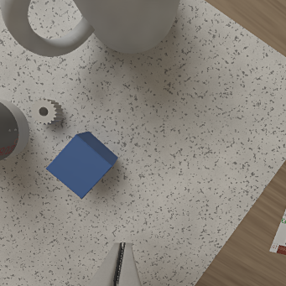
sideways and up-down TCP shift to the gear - left 3 inches; up 3 inches
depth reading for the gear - 6 inches
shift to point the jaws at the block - left 1 inch; up 2 inches
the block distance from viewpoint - 6 inches
